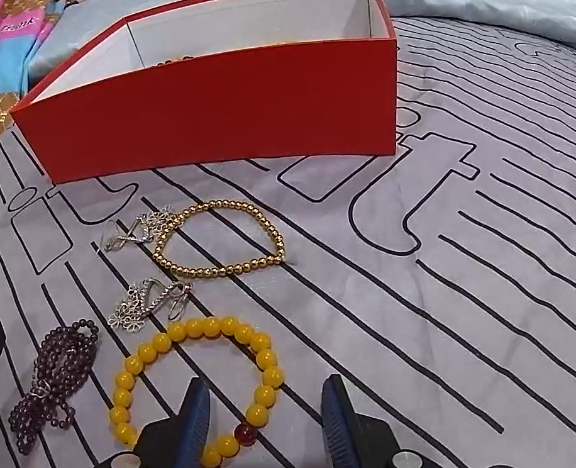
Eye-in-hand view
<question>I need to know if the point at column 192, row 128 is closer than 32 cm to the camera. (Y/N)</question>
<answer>Y</answer>
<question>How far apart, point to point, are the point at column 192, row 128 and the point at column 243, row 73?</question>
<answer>approximately 4.6 cm</answer>
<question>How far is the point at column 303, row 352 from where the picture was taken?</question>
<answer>approximately 13.9 cm</answer>
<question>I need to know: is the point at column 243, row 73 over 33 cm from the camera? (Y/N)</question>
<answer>N</answer>
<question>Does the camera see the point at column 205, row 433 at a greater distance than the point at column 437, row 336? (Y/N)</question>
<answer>N</answer>
